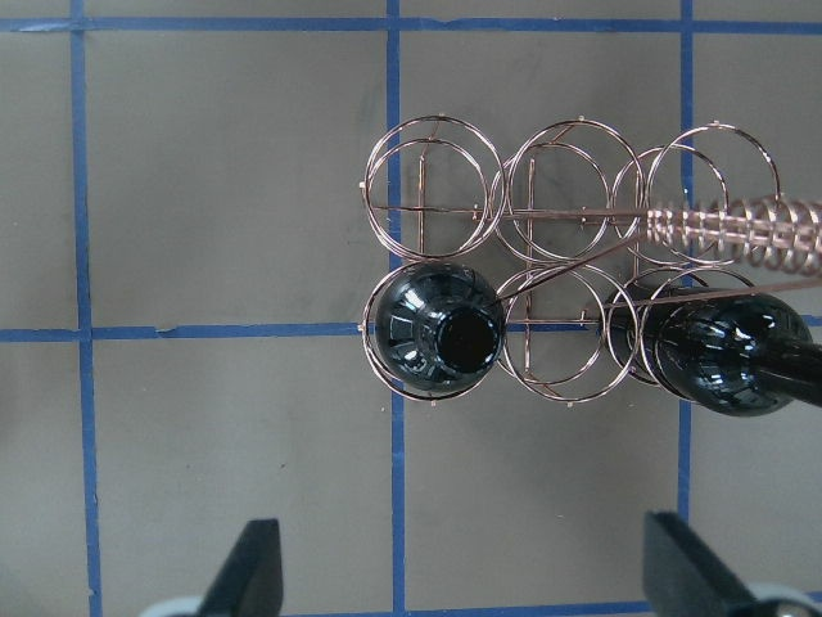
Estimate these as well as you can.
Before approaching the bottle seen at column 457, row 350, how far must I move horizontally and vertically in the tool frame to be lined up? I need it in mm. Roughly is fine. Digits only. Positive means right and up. [4, 37]
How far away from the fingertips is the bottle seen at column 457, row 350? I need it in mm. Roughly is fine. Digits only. 75
